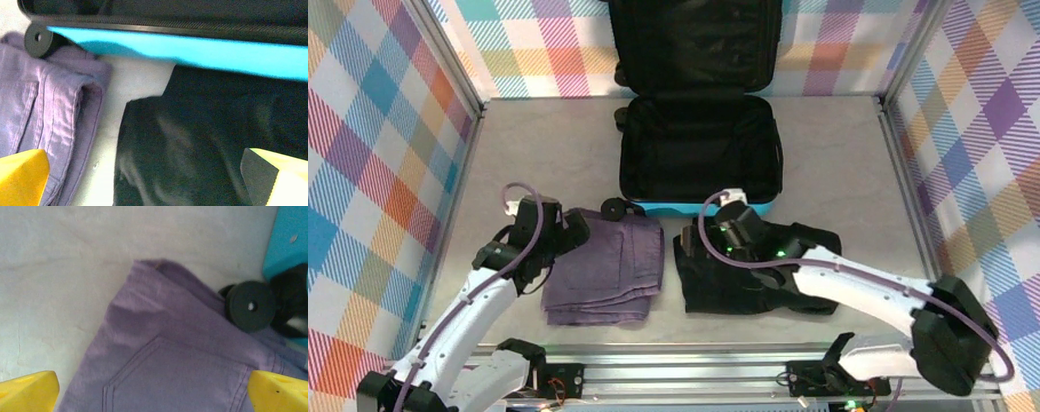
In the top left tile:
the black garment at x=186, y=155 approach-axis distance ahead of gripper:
6.6 centimetres.
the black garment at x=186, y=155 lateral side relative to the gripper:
Right.
